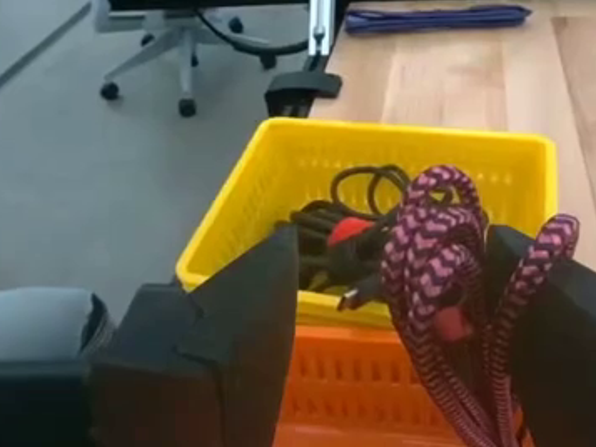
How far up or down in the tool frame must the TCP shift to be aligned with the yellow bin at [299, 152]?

down 0.047m

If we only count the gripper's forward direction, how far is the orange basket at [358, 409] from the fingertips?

0.070m

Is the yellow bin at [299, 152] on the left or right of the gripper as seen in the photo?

left

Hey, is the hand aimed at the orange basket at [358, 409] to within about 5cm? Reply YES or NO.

NO

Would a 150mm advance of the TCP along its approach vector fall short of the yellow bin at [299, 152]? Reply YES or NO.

YES

